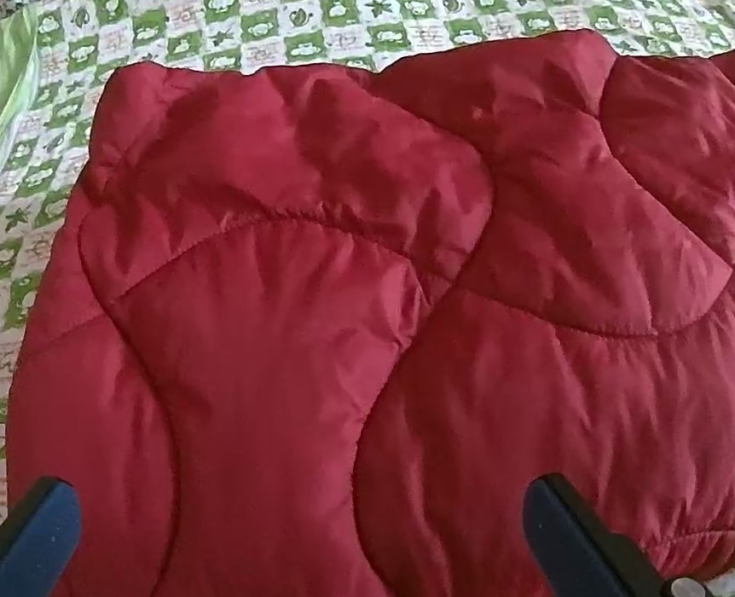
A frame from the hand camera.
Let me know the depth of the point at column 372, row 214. 0.213 metres
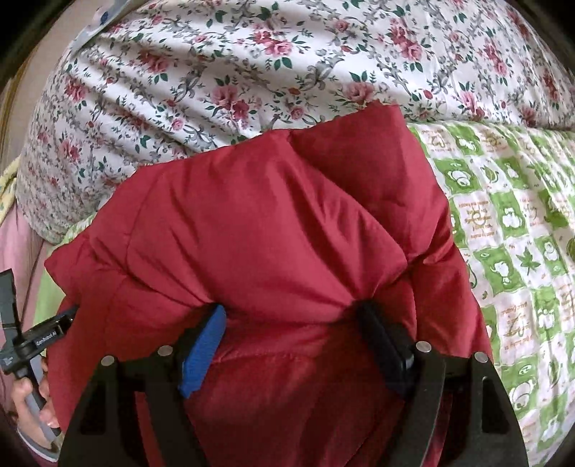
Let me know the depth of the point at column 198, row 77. 0.175 metres
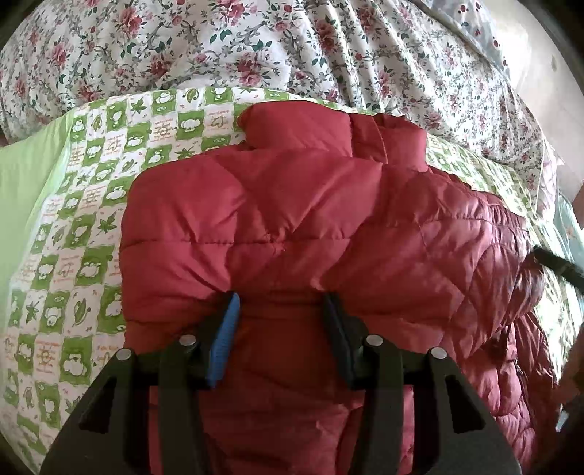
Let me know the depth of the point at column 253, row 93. 0.265 metres
